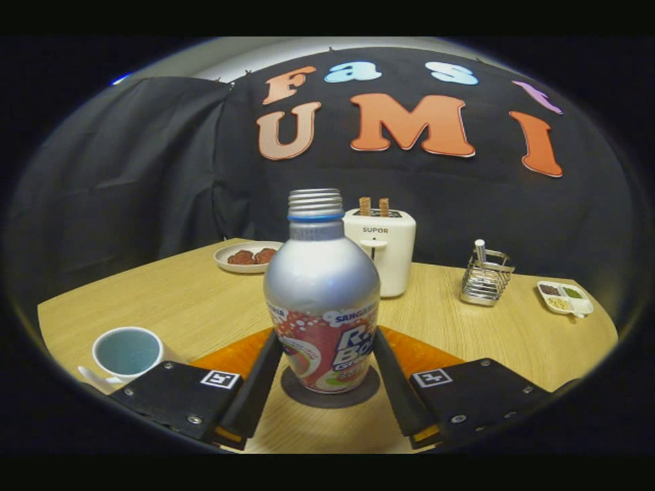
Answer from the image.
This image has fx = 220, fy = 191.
Relative to the camera, point [456, 345] sits at a depth of 22.2 cm.
Straight-line distance, point [271, 412] to point [456, 345]: 22.9 cm.
The depth offset of point [340, 348] relative to point [256, 374] is 2.7 cm.
